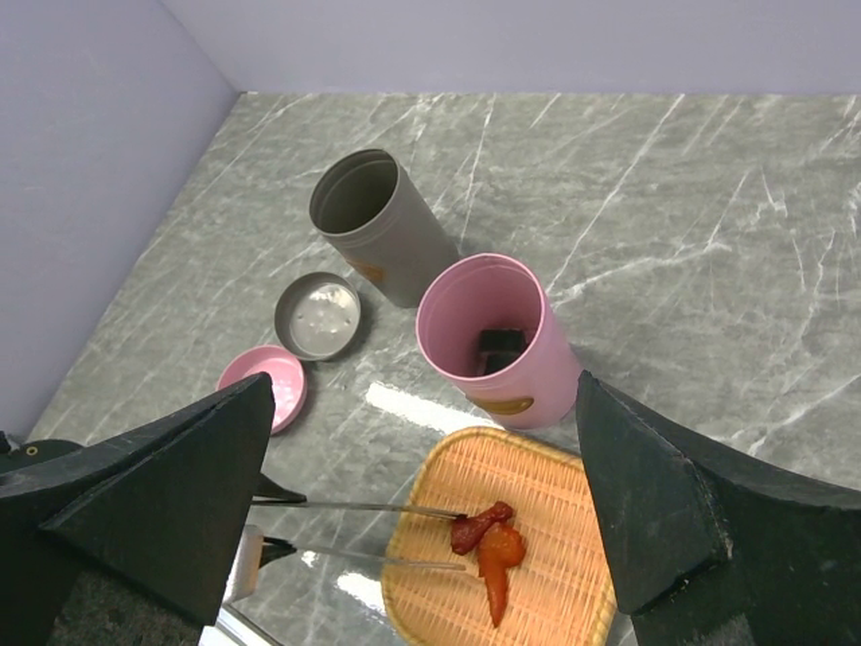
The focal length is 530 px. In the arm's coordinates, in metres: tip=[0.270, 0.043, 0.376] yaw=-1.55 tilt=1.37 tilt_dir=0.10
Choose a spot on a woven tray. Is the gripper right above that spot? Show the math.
Woven tray: pixel (560, 588)
Where the gripper would land: (602, 527)
Offset right in the image ≈ -0.038 m
Offset up in the image ≈ -0.047 m
Image right, in the arm's axes = (cos(yaw), sin(yaw)) = (cos(-1.55), sin(-1.55)) = (0.021, -1.000)
Image up, in the arm's axes = (-sin(yaw), cos(yaw)) = (1.000, 0.021)
Move = offset right × image right + offset up × image up = -0.038 × (0.021, -1.000) + (-0.047) × (1.000, 0.021) = (-0.048, 0.037) m
Target = tip + move = (0.270, 0.043) + (-0.048, 0.037) = (0.222, 0.080) m
Length of the move = √((-0.048)² + 0.037²) = 0.061 m
Lined up (within 0.02 m)? 0.061 ≥ 0.02, so no
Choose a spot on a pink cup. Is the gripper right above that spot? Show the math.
Pink cup: pixel (489, 290)
Where the gripper would land: (602, 527)
Offset right in the image ≈ -0.057 m
Offset up in the image ≈ 0.189 m
Image right, in the arm's axes = (cos(yaw), sin(yaw)) = (cos(-1.55), sin(-1.55)) = (0.021, -1.000)
Image up, in the arm's axes = (-sin(yaw), cos(yaw)) = (1.000, 0.021)
Move = offset right × image right + offset up × image up = -0.057 × (0.021, -1.000) + 0.189 × (1.000, 0.021) = (0.188, 0.061) m
Target = tip + move = (0.270, 0.043) + (0.188, 0.061) = (0.458, 0.104) m
Length of the move = √(0.188² + 0.061²) = 0.198 m
Lined up (within 0.02 m)? 0.198 ≥ 0.02, so no
